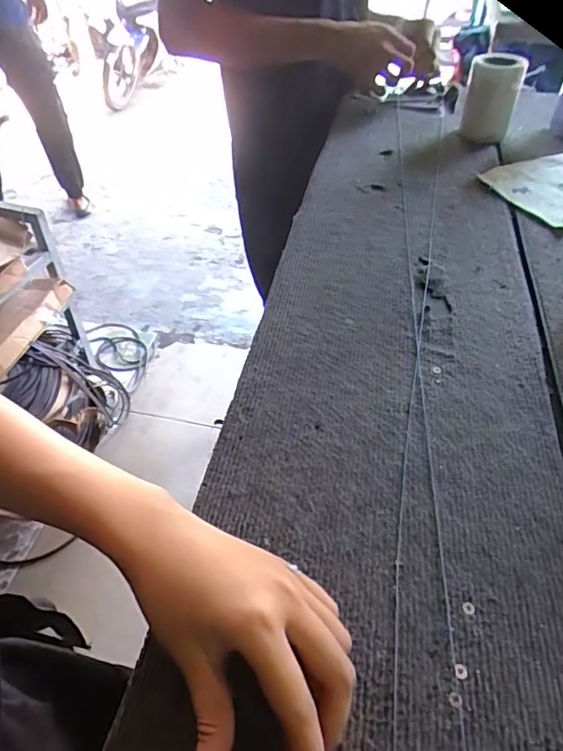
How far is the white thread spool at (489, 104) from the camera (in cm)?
72.8
